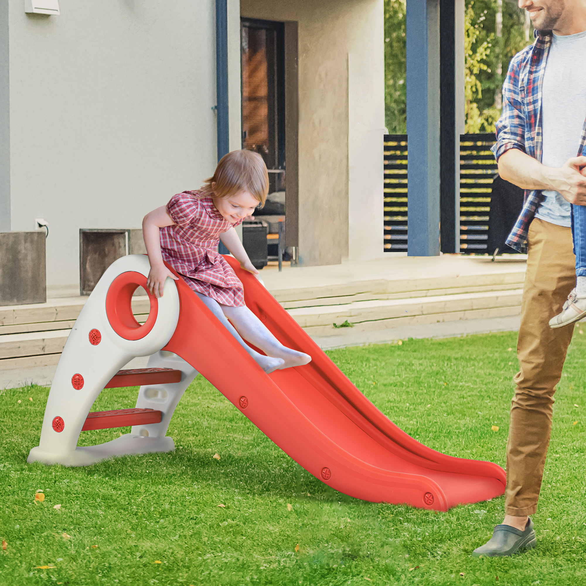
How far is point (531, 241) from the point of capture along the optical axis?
190 inches

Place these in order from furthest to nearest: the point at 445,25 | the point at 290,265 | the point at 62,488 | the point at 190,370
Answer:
the point at 445,25
the point at 290,265
the point at 190,370
the point at 62,488

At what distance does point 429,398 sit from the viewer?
10.2m

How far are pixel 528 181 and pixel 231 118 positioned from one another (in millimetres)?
12939

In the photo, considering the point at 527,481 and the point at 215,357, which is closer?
the point at 527,481

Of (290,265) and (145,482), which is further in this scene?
(290,265)

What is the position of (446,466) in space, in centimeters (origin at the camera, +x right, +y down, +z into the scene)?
(62, 70, 654)

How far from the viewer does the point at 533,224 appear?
4.83 m

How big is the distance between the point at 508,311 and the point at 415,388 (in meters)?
7.99

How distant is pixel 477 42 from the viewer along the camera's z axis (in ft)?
195

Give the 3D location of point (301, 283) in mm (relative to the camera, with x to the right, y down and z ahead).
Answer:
(92, -101, 16805)

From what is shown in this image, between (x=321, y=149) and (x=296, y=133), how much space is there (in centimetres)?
49

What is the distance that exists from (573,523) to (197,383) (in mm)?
5655

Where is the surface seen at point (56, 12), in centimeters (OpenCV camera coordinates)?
(-218, -258, 1499)

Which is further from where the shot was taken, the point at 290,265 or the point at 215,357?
the point at 290,265

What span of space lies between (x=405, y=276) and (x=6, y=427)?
10615 millimetres

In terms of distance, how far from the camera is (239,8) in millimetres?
17959

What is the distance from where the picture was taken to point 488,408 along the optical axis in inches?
379

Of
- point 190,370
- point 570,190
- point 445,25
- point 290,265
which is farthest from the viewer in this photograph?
point 445,25

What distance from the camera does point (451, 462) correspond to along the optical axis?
6.51 metres

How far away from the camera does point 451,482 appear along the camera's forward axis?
638 centimetres

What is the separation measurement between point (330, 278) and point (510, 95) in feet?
43.0

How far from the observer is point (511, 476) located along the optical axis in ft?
16.3
